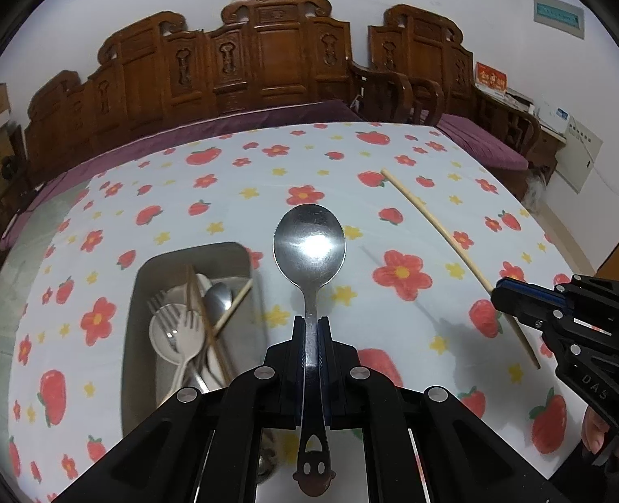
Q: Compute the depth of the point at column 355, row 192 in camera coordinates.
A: Close to 375mm.
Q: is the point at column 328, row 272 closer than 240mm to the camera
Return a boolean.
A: True
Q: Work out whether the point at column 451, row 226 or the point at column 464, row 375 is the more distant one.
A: It's the point at column 451, row 226.
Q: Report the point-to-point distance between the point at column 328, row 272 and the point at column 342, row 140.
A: It's about 451mm.
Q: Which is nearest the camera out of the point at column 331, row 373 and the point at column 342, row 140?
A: The point at column 331, row 373, by the look of it.
